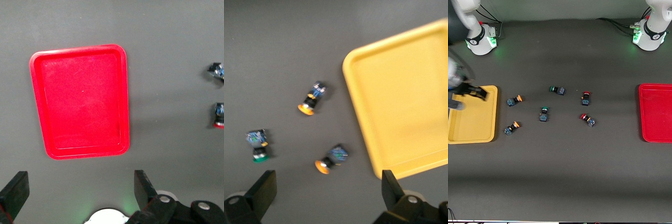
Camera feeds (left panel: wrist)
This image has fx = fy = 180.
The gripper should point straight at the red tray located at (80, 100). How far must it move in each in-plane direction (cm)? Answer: 3.1 left, then 6.7 up
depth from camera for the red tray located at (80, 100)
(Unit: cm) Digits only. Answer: 54.8
